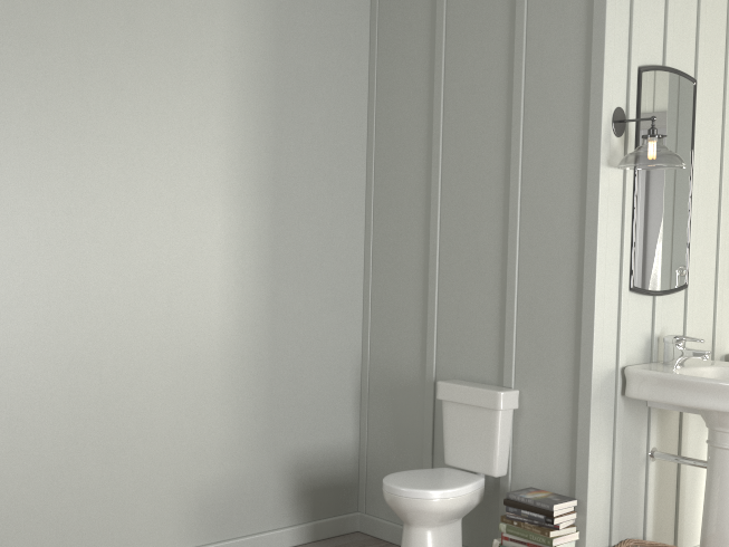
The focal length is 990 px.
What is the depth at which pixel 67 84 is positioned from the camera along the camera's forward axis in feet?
11.4

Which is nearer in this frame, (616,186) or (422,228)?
(616,186)

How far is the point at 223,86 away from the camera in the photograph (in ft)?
13.0

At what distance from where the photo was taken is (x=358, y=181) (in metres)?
4.53

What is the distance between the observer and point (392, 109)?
4452 mm

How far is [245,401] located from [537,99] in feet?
5.50

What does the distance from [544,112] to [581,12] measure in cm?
38

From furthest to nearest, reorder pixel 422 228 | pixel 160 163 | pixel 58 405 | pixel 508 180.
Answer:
pixel 422 228, pixel 508 180, pixel 160 163, pixel 58 405

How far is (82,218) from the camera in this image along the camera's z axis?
3523mm

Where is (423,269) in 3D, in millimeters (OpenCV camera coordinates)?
(249, -16, 4329)

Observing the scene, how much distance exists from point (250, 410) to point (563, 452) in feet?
4.11

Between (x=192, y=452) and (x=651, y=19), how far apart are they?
244 cm

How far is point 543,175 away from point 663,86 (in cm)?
58

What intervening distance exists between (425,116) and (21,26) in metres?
1.76

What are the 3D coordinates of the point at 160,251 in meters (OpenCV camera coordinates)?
(-0.79, -0.09, 3.77)

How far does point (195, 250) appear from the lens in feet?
12.8

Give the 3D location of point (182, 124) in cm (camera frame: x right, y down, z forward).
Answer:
(-71, -59, 382)

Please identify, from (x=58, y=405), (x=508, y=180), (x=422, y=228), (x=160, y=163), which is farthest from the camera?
(x=422, y=228)

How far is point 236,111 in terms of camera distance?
13.2 ft

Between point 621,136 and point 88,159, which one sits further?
point 621,136

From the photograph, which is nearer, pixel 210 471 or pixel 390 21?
pixel 210 471

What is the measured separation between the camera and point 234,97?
4.00 meters

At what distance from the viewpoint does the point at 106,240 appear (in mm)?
3601
